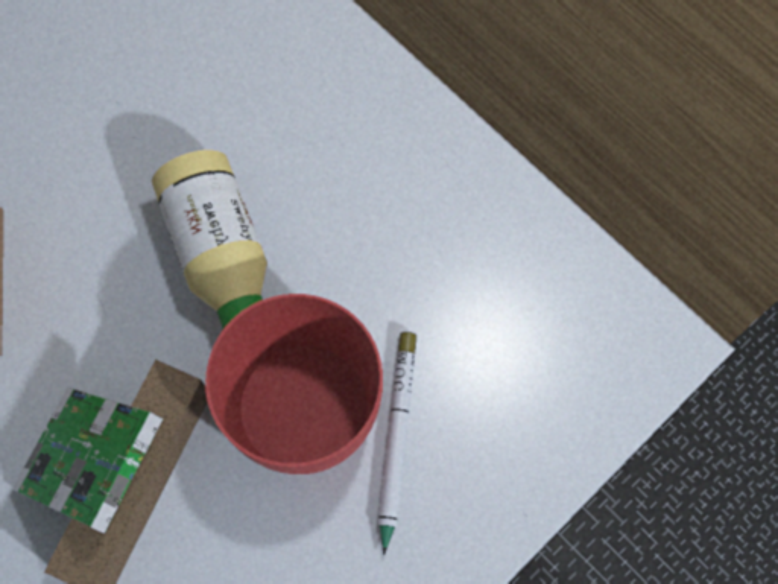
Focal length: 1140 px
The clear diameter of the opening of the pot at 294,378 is 97 millimeters.
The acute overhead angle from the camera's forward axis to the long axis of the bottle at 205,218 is 22 degrees.
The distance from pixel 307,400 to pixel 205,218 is 131 millimeters.
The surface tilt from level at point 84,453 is 42 degrees.
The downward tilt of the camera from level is 72 degrees.
